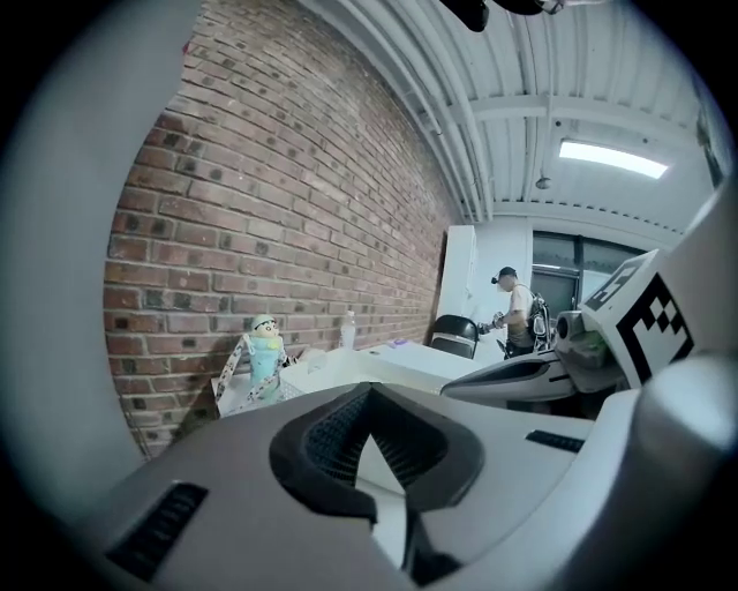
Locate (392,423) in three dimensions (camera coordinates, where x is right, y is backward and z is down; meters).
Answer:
(0.012, -0.076, 0.062)

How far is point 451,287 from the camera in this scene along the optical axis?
1645 mm

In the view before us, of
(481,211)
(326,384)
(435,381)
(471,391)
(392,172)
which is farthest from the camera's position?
(481,211)

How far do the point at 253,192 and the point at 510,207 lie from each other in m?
3.39

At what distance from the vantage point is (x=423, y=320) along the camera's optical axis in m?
1.62

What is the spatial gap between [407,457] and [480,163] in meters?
2.16

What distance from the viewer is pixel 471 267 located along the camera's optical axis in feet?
5.42

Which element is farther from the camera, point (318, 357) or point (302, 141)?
point (302, 141)

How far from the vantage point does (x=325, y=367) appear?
1.430ft

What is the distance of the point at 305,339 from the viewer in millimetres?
647

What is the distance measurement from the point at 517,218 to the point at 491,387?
3.41 metres

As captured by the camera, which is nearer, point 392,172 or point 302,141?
point 302,141

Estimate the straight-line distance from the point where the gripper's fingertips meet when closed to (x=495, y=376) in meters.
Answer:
0.12

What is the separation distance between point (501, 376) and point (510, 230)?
3.24 m

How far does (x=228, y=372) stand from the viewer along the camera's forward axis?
337 millimetres

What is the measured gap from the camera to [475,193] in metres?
1.80

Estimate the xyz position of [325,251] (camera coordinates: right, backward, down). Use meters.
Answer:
(-0.166, -0.661, -0.187)

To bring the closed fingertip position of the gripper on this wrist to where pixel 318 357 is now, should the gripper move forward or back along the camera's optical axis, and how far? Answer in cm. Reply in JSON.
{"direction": "forward", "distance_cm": 30.1}

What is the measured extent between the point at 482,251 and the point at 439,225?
1368 mm

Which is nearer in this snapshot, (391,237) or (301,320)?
(301,320)

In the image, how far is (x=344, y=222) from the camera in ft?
2.32

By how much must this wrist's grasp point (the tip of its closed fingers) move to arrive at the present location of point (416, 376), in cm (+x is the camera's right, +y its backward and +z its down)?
(11.7, -30.7, 14.7)

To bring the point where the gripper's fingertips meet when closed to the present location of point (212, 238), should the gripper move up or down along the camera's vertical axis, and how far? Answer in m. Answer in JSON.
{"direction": "up", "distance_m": 0.214}

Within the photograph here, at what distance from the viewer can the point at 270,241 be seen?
1.610ft

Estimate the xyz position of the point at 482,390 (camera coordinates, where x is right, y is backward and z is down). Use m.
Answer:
(0.087, -0.110, 0.070)

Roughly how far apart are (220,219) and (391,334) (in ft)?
3.52

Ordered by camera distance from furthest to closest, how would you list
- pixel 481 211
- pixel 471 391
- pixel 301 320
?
pixel 481 211, pixel 301 320, pixel 471 391
